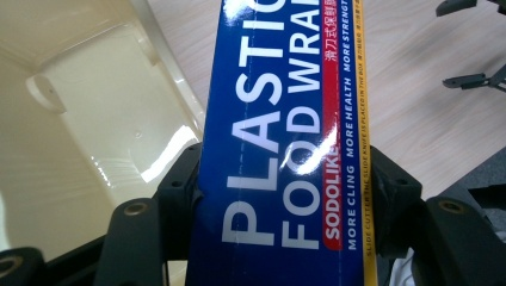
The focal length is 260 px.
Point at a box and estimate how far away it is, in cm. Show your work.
Pixel: (287, 137)
Endpoints: (203, 143), (368, 143)
Size in pixels = 368 - 203 = 165 px
True size: about 5.4 cm
Depth = focal length * true size / size in pixels = 260 * 5.4 / 165 = 8.5 cm
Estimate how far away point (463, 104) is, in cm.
39.8
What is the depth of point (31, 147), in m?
0.246
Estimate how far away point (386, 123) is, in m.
0.380
